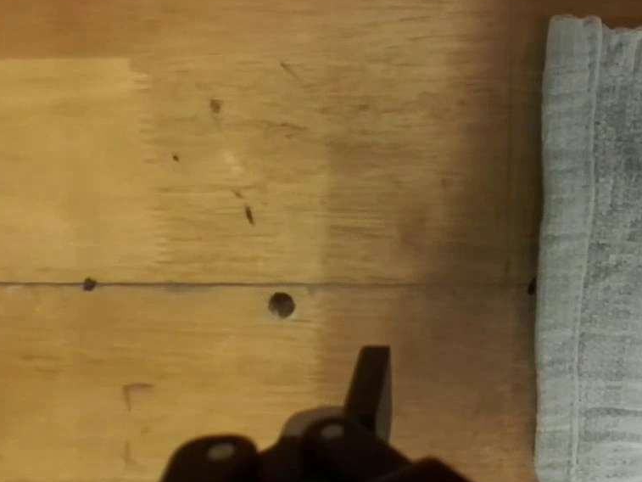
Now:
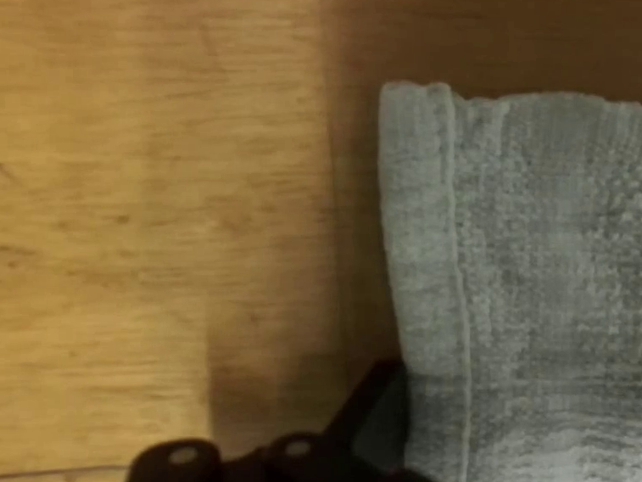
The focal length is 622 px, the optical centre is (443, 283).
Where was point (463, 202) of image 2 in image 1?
[602, 106]
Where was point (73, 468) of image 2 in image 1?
[313, 283]
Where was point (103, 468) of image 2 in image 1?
[333, 284]
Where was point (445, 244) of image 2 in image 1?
[585, 137]
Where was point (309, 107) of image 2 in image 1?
[497, 29]
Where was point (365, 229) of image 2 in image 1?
[529, 122]
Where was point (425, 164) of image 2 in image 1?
[577, 74]
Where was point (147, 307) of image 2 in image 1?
[374, 171]
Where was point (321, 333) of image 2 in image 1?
[490, 197]
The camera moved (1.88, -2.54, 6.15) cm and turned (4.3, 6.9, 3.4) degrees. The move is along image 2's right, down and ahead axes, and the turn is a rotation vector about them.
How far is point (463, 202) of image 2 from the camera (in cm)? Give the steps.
Match in image 1: (602, 106)
Lens distortion: small
Corrected for the turn = (602, 106) rotated by (-4.3, -6.9, -3.4) degrees = (513, 152)
Shift in x = 513 - 463 = 50 px
Pixels from centre = 513 - 443 = 70 px
Depth = (focal length * move right - pixels from centre * move ahead) / shift = (622 * 1.88 - 70 * 6.15) / 50 = (1169.36 - 430.5) / 50 = 738.86 / 50 = 14.8 cm
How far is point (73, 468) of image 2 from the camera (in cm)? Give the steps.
Match in image 1: (313, 283)
Lens distortion: small
Corrected for the turn = (313, 283) rotated by (-4.3, -6.9, -3.4) degrees = (233, 341)
Shift in x = 233 - 73 = 160 px
Pixels from centre = 233 - 443 = -210 px
Depth = (focal length * move right - pixels from centre * move ahead) / shift = (622 * 1.88 - (-210) * 6.15) / 160 = (1169.36 - (-1291.5)) / 160 = 2460.86 / 160 = 15.4 cm
